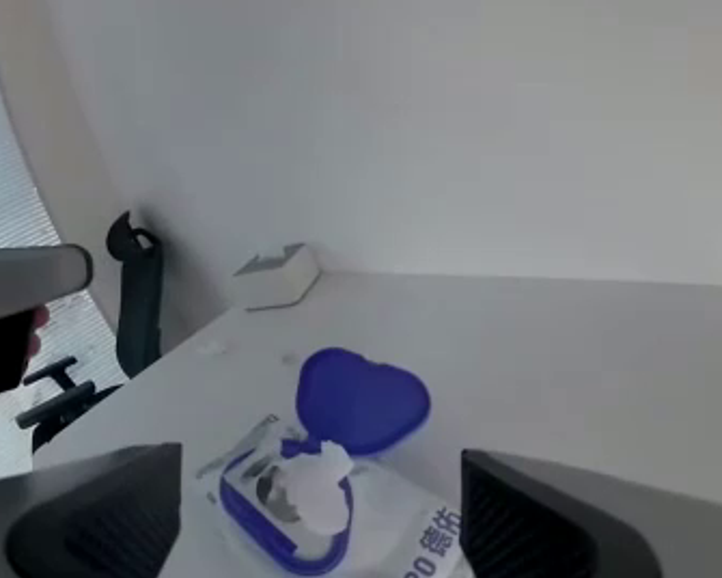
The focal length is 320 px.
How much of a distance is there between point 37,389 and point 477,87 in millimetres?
1918

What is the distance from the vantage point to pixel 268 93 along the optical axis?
1.549 ft

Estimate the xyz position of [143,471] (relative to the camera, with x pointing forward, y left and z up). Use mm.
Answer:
(59, 50, -43)

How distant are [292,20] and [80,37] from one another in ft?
3.264

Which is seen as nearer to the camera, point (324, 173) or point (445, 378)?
point (445, 378)

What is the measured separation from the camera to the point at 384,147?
0.423 metres

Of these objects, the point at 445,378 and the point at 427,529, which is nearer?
the point at 427,529

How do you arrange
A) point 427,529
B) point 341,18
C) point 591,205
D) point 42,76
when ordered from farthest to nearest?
point 42,76, point 341,18, point 591,205, point 427,529

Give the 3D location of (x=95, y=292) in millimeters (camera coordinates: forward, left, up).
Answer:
(1116, 1124, -9)

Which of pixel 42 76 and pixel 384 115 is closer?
pixel 384 115

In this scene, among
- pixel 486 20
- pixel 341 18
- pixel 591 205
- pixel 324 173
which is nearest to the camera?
pixel 486 20

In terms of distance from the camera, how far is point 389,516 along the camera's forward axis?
0.550 ft

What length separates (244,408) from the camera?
33.3 centimetres

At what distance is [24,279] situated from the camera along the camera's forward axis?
0.102 m

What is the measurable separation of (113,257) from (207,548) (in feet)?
4.107

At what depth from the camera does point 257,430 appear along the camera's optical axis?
0.850ft

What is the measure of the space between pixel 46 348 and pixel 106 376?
316mm

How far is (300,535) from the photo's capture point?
16.3cm

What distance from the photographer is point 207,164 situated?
65.7 cm

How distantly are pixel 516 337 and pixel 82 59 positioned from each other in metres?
1.453

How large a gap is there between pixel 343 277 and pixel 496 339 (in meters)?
0.315

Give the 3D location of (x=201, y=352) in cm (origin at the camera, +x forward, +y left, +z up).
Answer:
(46.9, 25.1, -10.1)

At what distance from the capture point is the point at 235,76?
19.03 inches
